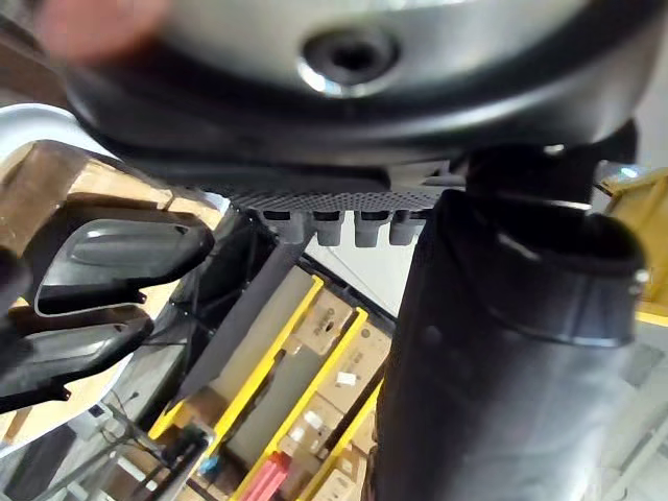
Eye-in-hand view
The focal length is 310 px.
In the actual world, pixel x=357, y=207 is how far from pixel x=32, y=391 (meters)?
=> 0.575 metres
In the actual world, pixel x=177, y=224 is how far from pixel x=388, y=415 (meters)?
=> 0.519 metres
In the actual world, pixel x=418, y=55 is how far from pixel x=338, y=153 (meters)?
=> 0.017 metres
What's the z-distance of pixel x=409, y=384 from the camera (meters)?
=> 0.057 metres
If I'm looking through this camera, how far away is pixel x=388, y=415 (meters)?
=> 0.063 metres
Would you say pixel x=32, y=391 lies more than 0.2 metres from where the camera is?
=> yes
